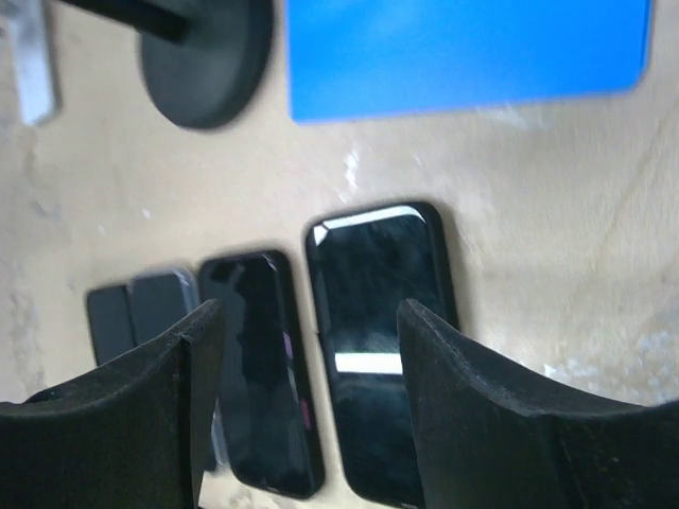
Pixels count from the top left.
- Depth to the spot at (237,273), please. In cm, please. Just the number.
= 27.6
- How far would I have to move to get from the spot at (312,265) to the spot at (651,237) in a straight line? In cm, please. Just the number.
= 14.9
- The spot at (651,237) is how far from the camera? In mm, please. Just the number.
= 168
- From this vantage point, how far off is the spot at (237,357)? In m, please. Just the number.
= 0.285
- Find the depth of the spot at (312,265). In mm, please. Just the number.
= 248
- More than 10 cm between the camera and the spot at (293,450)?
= yep
